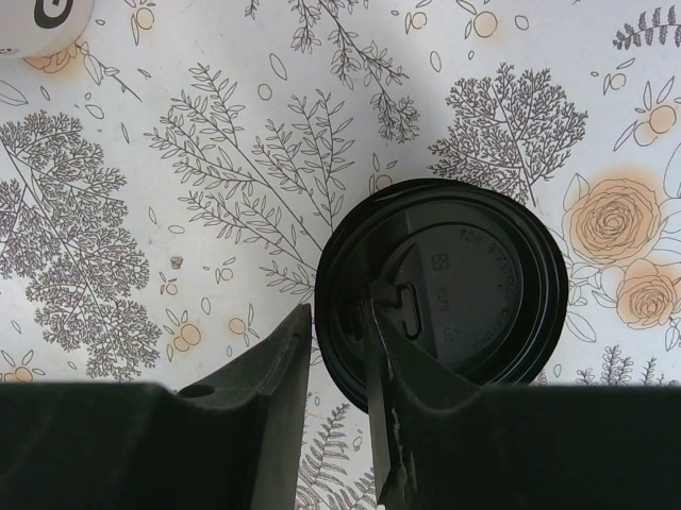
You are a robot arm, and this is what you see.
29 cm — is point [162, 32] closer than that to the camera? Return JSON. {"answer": true}
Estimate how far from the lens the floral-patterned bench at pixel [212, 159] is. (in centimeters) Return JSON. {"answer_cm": 18.1}
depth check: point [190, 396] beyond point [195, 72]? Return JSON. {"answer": false}
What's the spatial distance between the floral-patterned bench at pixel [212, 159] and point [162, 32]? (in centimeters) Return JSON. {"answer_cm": 5.3}
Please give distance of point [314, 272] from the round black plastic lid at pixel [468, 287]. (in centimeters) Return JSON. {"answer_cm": 6.9}
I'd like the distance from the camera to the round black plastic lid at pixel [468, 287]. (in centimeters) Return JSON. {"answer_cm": 17.9}
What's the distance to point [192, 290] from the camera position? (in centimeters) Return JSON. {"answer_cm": 19.8}
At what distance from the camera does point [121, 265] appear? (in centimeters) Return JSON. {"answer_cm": 19.7}
